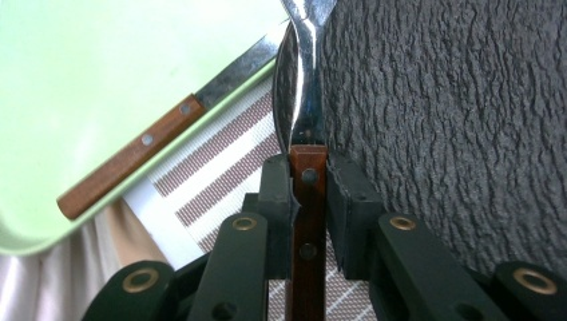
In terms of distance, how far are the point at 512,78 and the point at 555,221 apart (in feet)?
0.267

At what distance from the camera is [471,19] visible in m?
0.174

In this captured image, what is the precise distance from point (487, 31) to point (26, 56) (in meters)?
0.297

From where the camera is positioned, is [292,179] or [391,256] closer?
[391,256]

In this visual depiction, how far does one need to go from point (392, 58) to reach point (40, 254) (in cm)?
23.5

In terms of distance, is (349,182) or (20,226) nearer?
(349,182)

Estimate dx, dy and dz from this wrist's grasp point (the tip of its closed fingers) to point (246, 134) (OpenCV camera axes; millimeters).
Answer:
(-31, -22, 65)

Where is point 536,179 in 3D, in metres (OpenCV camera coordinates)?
(0.134, 0.011, 0.153)

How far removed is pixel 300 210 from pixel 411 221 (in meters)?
0.034

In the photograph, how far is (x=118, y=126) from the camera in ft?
0.593

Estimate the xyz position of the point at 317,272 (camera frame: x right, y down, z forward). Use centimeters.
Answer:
(1.1, 3.6, 9.3)

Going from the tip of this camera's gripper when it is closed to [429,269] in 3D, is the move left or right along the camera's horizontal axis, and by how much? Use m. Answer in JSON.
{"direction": "right", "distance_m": 0.019}

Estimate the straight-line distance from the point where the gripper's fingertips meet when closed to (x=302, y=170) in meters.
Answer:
0.017

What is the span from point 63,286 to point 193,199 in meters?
0.087

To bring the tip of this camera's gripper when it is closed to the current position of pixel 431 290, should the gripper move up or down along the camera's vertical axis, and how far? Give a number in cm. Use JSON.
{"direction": "down", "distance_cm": 1.6}

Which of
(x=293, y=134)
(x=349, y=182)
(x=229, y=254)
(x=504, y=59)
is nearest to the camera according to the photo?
(x=229, y=254)

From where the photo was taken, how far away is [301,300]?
9.3 centimetres

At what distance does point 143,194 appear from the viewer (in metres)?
0.172

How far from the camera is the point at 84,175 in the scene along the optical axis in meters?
0.175

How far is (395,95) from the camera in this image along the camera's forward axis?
0.168 m

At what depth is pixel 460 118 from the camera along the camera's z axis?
0.164 meters

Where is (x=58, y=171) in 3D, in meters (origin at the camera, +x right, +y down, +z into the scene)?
(-0.138, 0.007, 0.177)

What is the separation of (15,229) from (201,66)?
0.147 metres

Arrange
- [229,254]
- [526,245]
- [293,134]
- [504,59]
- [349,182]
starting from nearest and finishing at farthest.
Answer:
1. [229,254]
2. [349,182]
3. [293,134]
4. [526,245]
5. [504,59]

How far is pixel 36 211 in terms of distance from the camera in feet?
0.564

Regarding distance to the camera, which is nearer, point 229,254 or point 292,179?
point 229,254

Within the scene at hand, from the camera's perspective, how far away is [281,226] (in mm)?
76
